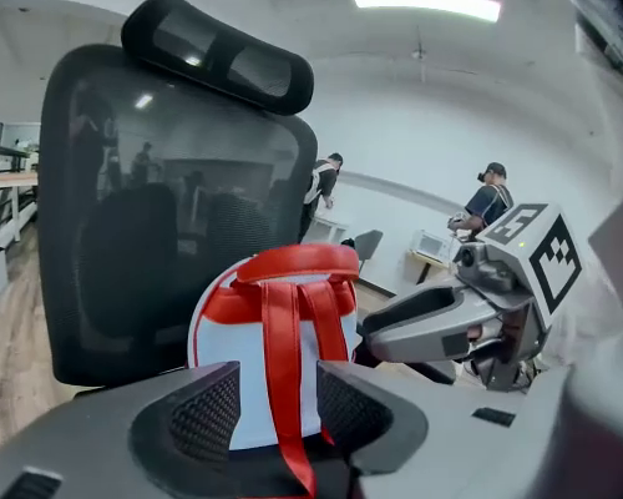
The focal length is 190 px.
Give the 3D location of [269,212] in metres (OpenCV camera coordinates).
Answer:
(-0.081, -0.074, 0.364)

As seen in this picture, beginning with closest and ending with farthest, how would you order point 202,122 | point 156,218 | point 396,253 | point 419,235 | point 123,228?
point 123,228 < point 156,218 < point 202,122 < point 419,235 < point 396,253

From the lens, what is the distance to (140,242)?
0.630 feet

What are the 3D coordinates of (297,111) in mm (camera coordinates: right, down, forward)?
(-23, -291, 355)

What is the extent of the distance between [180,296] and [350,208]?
2.753m

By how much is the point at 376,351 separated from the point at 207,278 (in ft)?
0.866

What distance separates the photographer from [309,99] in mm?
346

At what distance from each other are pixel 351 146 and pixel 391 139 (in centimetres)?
56.1

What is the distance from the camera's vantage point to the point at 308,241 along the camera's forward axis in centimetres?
310.0

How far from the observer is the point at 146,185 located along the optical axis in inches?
7.66

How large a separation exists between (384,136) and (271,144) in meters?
2.685

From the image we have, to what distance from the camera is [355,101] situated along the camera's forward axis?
2475 millimetres

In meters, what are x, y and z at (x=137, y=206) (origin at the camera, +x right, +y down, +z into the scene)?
(-0.227, -0.064, 0.187)

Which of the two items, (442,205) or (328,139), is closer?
(442,205)

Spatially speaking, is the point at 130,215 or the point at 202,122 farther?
the point at 202,122

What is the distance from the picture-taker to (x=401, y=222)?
2.508m

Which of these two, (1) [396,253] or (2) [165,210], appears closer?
(2) [165,210]

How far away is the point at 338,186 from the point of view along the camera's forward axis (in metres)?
2.833

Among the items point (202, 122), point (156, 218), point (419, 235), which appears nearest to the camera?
point (156, 218)

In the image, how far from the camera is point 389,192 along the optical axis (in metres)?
2.538

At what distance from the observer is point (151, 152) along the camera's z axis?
19.5cm

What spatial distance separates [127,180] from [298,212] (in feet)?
1.054

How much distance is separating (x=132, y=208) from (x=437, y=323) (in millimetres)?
348
